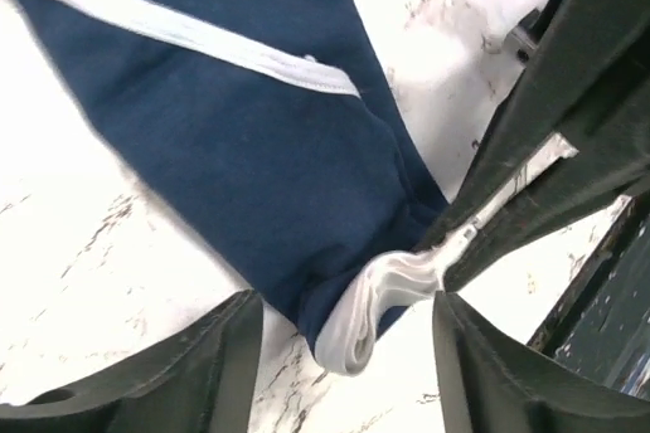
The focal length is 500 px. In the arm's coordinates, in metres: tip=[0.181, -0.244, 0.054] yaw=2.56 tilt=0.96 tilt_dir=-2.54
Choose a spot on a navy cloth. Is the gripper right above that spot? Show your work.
Navy cloth: pixel (302, 184)
Where the gripper would land: (330, 299)
Offset right in the image ~ -0.002 m
Offset up in the image ~ 0.039 m
Image right, in the arm's axes = (cos(yaw), sin(yaw)) = (cos(2.56), sin(2.56)) = (-0.836, 0.549)
Image up, in the arm's axes = (-sin(yaw), cos(yaw)) = (-0.549, -0.836)
Move = offset right * image right + offset up * image up = -0.002 * (-0.836, 0.549) + 0.039 * (-0.549, -0.836) = (-0.020, -0.034) m
New position = tip + move = (0.181, -0.244) + (-0.020, -0.034) = (0.161, -0.278) m
Length of the move = sqrt((-0.020)**2 + (-0.034)**2) = 0.039 m
Lined up (within 0.02 m)? 0.039 >= 0.02, so no
